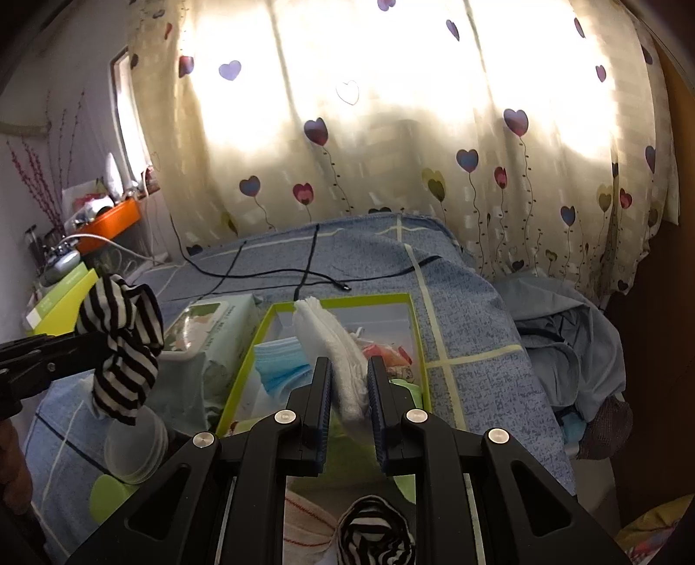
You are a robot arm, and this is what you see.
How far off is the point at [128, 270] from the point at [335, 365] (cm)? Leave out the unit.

85.1

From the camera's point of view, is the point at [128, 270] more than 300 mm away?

Yes

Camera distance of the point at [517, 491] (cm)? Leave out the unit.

4.1

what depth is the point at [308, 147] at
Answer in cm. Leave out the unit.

50.9

